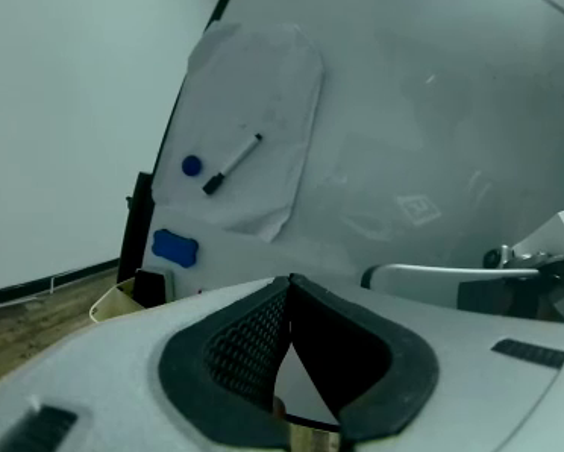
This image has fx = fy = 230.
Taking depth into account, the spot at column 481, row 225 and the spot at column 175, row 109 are 47.1cm apart.
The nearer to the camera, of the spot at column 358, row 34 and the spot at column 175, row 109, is the spot at column 358, row 34.
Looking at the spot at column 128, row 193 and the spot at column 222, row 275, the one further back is the spot at column 128, row 193.
